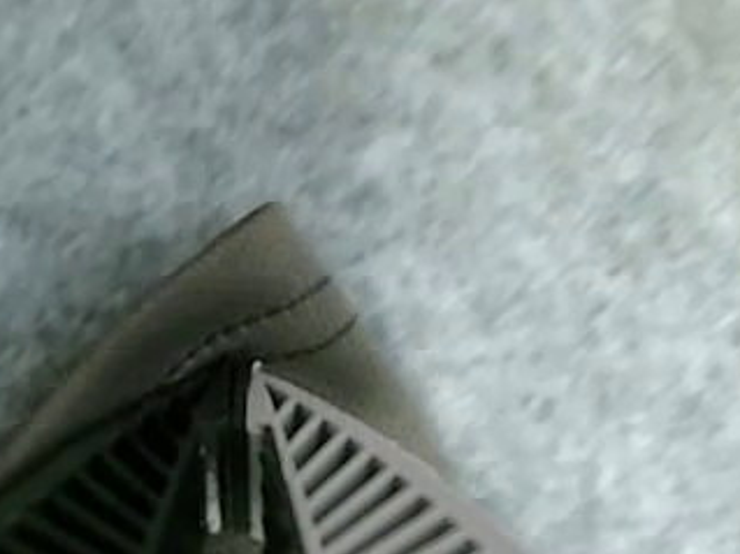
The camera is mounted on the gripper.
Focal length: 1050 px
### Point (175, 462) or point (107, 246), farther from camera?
Point (107, 246).

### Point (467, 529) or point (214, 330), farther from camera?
Point (214, 330).

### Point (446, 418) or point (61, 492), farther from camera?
Point (446, 418).

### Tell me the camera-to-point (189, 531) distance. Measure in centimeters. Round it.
Approx. 11 centimeters.

